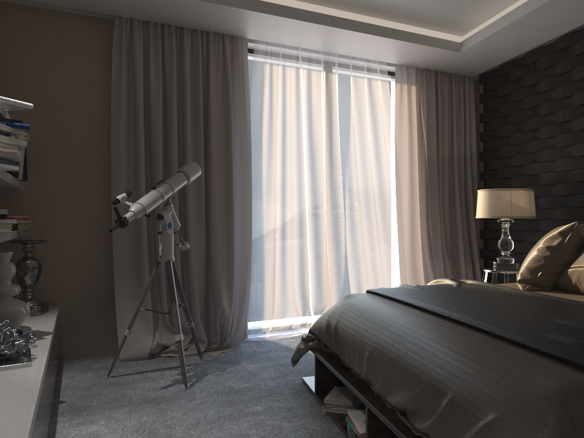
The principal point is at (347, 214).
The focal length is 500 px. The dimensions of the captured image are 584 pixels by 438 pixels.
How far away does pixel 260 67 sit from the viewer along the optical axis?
422cm

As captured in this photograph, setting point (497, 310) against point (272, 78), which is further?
point (272, 78)

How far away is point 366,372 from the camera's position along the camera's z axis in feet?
7.00

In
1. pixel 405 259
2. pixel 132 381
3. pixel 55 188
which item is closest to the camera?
pixel 132 381

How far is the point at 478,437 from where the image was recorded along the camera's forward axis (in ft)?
4.55

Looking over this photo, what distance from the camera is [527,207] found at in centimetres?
382

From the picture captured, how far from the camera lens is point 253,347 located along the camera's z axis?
3926mm

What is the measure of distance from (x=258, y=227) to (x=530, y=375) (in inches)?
121

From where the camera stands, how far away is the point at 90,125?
3681 mm

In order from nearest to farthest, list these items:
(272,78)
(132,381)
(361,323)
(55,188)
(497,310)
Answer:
(497,310)
(361,323)
(132,381)
(55,188)
(272,78)

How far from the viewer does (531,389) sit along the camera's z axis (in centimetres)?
137

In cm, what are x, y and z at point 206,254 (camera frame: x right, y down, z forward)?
(-112, 32, 397)

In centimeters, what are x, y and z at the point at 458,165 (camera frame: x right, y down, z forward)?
(115, -51, 520)

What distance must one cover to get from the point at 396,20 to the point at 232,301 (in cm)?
268

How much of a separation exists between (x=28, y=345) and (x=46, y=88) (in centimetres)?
212

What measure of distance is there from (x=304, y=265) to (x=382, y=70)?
6.61ft

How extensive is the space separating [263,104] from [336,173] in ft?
2.89

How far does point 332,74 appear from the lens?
453 centimetres

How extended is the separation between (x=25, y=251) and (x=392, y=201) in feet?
9.88

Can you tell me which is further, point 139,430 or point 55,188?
point 55,188

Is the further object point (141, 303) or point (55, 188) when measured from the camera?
point (55, 188)

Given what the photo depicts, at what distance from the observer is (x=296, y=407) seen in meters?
2.68

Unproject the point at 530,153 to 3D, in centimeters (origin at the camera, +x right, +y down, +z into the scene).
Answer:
(164, -54, 449)
